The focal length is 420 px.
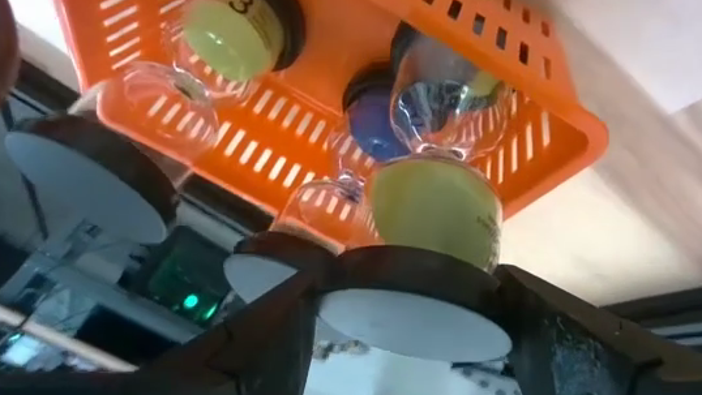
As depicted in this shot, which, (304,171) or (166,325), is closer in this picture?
(304,171)

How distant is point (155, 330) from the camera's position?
2576 millimetres

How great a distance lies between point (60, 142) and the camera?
12.0 cm

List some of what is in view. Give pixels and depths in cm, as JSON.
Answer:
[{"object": "yellow-sand hourglass", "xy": [428, 210], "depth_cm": 9.7}]

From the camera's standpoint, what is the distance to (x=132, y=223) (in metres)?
0.141

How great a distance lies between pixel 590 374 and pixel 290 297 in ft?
0.181

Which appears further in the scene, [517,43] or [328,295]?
[517,43]

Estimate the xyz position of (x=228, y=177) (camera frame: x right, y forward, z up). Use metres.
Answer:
(-0.054, 0.192, 0.008)

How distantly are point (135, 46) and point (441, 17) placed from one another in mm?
131

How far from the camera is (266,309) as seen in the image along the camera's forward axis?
7.9cm

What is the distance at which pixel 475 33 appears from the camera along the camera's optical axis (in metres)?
0.110

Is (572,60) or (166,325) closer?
(572,60)

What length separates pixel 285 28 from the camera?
0.163 m

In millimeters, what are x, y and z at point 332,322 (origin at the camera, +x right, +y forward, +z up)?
(-5, 103, -31)

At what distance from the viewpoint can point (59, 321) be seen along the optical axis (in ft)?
8.470

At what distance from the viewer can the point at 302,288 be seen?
9.0cm

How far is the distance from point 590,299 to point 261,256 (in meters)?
0.204
